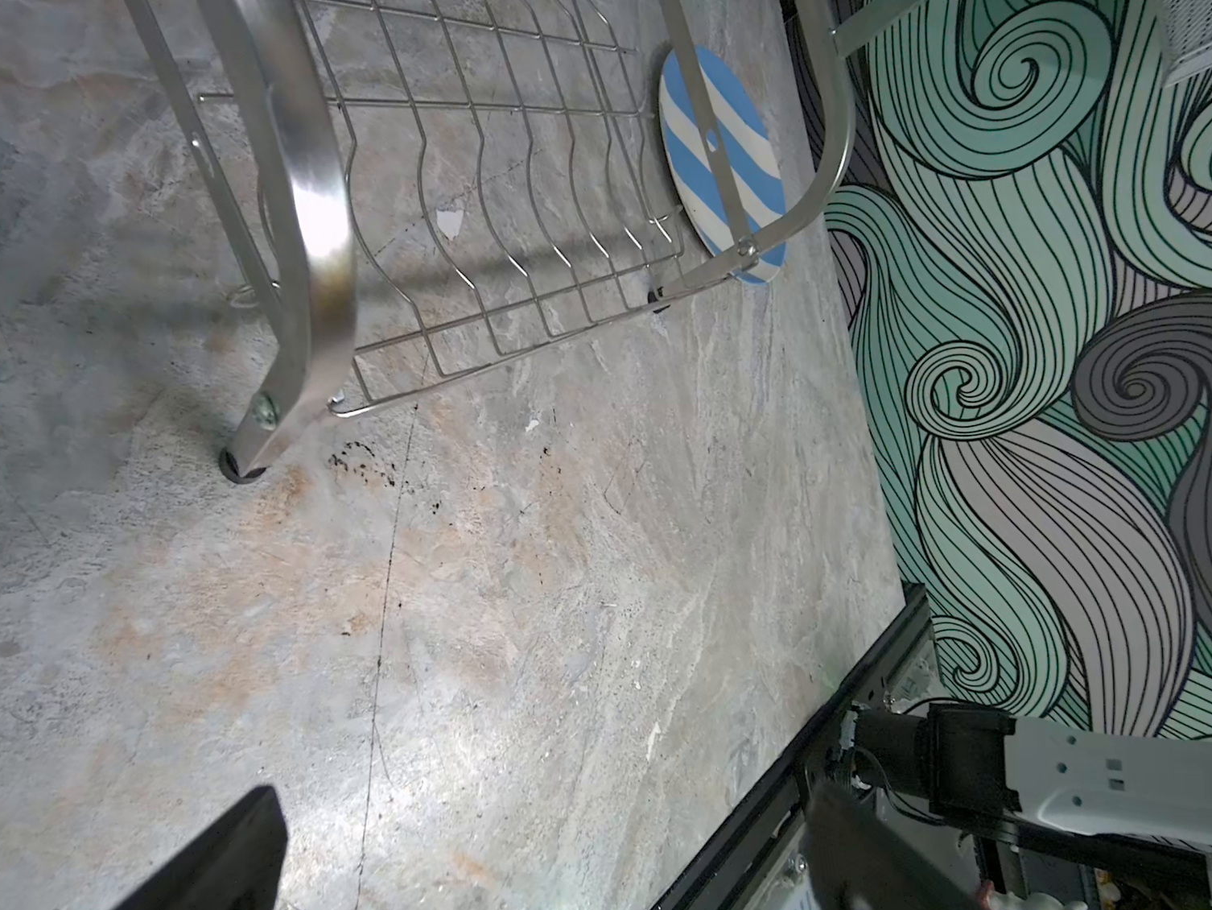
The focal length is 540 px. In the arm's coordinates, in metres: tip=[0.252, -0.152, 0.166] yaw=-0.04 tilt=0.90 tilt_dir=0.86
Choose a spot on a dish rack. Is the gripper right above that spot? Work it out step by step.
Dish rack: pixel (451, 149)
Spot straight below the gripper: (293, 699)
Offset right in the image: about 0.059 m
Offset up in the image: about 0.270 m
Image right, in the arm's axes = (cos(yaw), sin(yaw)) = (cos(-0.04), sin(-0.04)) = (0.999, -0.040)
Image up, in the arm's axes = (-sin(yaw), cos(yaw)) = (0.040, 0.999)
Move = offset right * image right + offset up * image up = 0.059 * (0.999, -0.040) + 0.270 * (0.040, 0.999) = (0.070, 0.267) m
New position = tip + move = (0.252, -0.152) + (0.070, 0.267) = (0.322, 0.115) m
Length of the move = sqrt(0.070^2 + 0.267^2) = 0.276 m
Lined up (within 0.02 m)? 0.276 >= 0.02, so no
